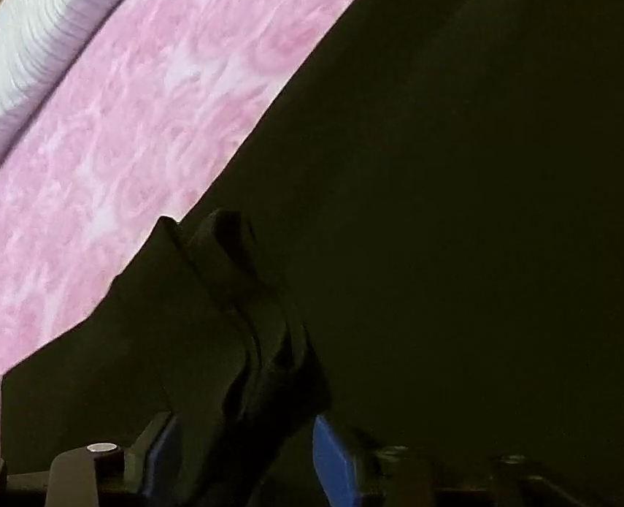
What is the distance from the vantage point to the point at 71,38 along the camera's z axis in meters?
0.736

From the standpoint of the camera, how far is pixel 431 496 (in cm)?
7.7

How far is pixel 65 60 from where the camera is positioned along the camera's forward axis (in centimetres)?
75.1

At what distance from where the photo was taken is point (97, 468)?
0.083m

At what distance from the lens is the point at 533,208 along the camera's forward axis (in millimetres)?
139

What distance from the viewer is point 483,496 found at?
77 mm

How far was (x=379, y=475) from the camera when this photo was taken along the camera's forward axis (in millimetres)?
88

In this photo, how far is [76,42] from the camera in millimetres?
741
